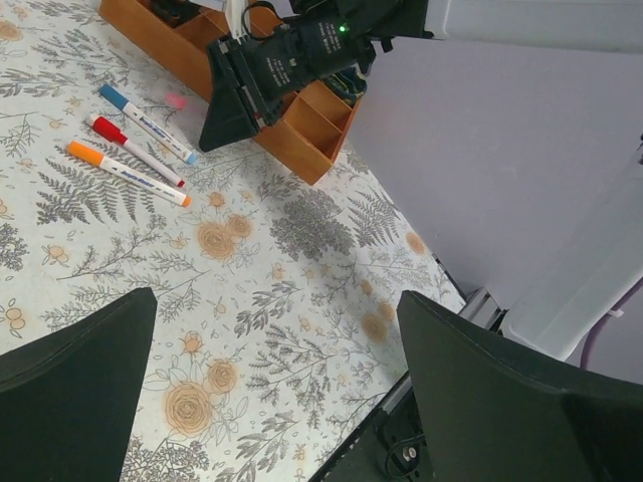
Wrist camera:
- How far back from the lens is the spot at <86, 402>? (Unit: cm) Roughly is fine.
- 9 cm
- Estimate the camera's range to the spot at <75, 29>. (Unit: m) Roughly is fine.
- 0.47 m
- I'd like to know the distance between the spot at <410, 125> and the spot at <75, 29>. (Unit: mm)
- 522 mm
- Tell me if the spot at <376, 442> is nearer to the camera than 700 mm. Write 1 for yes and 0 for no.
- 1
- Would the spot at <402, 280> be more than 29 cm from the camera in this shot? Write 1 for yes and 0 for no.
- 1
